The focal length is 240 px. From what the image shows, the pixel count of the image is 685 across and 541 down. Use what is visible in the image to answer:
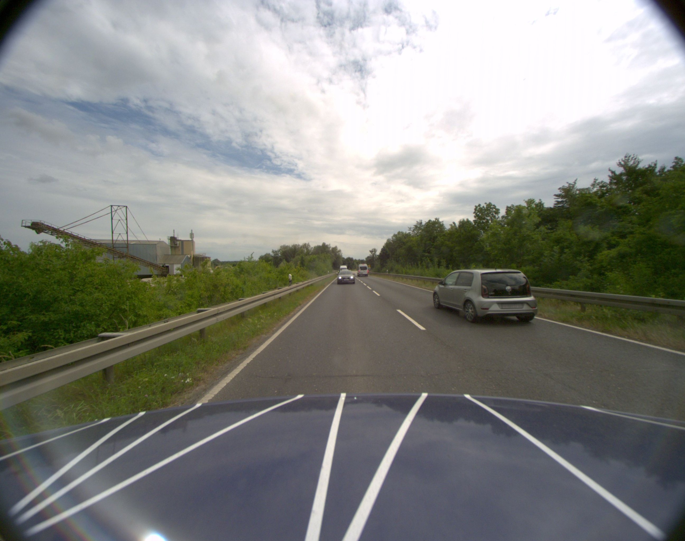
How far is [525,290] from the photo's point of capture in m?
4.70

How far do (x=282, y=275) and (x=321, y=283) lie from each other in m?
4.66

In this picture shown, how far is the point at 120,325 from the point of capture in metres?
5.01

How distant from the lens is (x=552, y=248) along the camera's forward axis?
12.4 metres

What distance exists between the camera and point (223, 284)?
29.6 feet

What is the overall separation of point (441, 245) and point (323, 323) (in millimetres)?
35345

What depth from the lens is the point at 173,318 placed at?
7.10 m

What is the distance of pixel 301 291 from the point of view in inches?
625

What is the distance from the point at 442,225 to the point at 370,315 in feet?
134

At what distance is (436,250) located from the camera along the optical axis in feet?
132

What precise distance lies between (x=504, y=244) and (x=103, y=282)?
18.0 meters

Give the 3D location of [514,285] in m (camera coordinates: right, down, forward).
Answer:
(3.44, 0.24, 4.85)

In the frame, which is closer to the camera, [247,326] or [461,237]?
[247,326]

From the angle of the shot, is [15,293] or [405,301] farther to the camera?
[405,301]

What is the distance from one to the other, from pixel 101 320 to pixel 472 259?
3265cm

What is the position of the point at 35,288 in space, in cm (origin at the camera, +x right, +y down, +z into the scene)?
(-516, 26, 402)

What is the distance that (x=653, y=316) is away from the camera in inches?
197

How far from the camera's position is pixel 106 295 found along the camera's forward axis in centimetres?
460

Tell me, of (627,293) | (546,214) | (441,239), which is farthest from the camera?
(441,239)

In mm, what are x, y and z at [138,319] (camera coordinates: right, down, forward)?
(-4391, 985, 5150)

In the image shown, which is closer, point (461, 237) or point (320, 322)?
point (320, 322)

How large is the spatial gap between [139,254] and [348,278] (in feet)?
288

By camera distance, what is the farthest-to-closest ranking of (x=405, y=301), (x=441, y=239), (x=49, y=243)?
1. (x=441, y=239)
2. (x=405, y=301)
3. (x=49, y=243)
